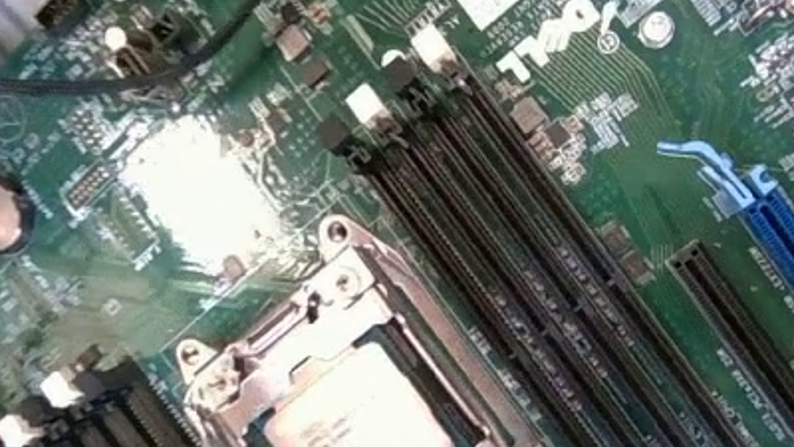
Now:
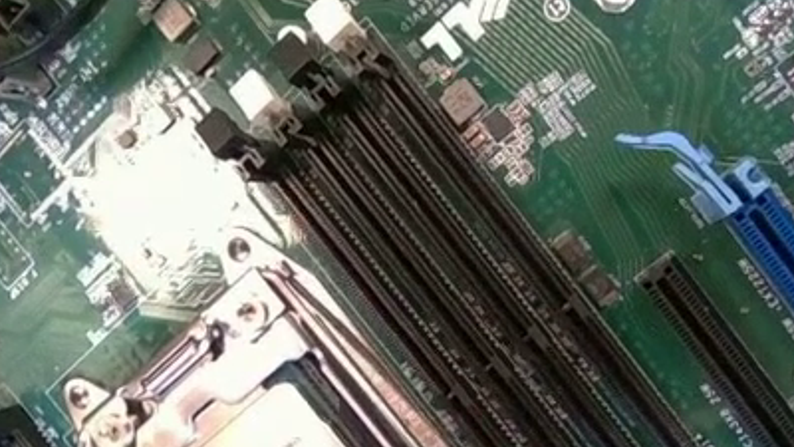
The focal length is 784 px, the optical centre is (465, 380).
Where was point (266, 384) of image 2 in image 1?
[356, 344]
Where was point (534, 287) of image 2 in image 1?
[584, 266]
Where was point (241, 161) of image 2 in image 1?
[350, 158]
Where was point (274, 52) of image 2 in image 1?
[385, 71]
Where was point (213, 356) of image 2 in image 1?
[309, 321]
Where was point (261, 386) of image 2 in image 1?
[351, 346]
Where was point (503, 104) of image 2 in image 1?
[561, 118]
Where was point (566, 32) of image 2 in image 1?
[615, 62]
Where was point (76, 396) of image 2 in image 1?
[187, 354]
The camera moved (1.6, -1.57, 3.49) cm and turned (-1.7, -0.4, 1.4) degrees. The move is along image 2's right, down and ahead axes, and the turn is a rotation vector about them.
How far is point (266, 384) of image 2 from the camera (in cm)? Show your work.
In image 1: (356, 344)
Lens distortion: small
Without the rotation = (356, 344) rotated by (1.7, 0.4, -1.4) degrees = (360, 323)
Disparity in x = 360 - 266 = 94 px
Pixels from centre = 360 - 465 = -105 px
Depth = (focal length · move right - pixels from centre · move ahead) / disparity = (784 · 1.6 - (-105) · 3.49) / 94 = (1254.4 - (-366.45)) / 94 = 1620.85 / 94 = 17.2 cm
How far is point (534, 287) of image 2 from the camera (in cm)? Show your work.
In image 1: (584, 266)
Lens distortion: small
Without the rotation = (584, 266) rotated by (1.7, 0.4, -1.4) degrees = (587, 239)
Disparity in x = 587 - 534 = 53 px
Pixels from centre = 587 - 465 = 122 px
Depth = (focal length · move right - pixels from centre · move ahead) / disparity = (784 · 1.6 - 122 · 3.49) / 53 = (1254.4 - 425.78) / 53 = 828.62 / 53 = 15.6 cm
